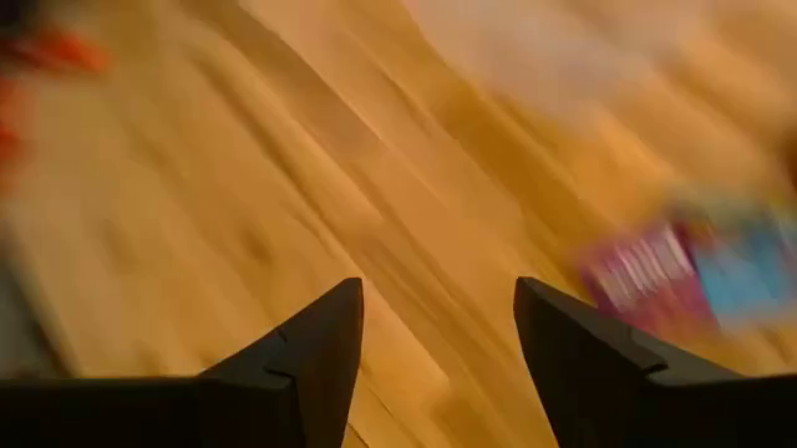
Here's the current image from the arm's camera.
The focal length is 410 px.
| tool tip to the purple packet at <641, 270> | 228 mm |
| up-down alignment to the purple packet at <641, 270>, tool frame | down by 72 mm |
